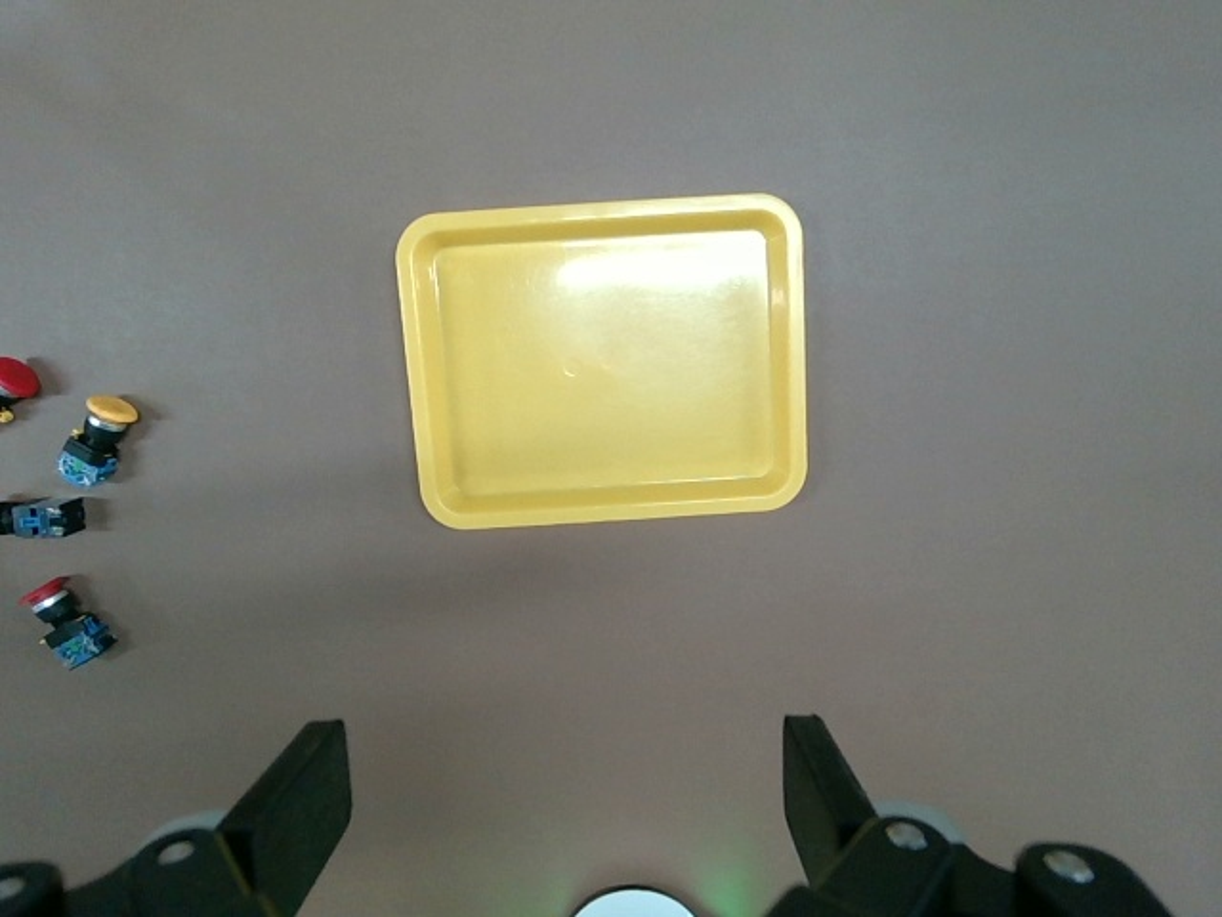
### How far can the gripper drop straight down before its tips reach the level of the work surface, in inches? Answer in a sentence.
The fingertips are 19.5 inches off the work surface.

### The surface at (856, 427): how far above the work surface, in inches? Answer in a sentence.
Measured up from the work surface, the surface at (856, 427) is at 0.0 inches.

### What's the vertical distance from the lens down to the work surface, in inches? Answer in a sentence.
The camera is 25.5 inches above the work surface.

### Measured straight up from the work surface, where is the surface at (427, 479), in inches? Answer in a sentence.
Relative to the work surface, the height of the surface at (427, 479) is 0.9 inches.

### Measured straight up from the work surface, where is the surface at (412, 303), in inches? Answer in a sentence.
Measured up from the work surface, the surface at (412, 303) is at 0.9 inches.

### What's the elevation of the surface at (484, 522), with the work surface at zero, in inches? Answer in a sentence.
The surface at (484, 522) is 1.0 inches above the work surface.

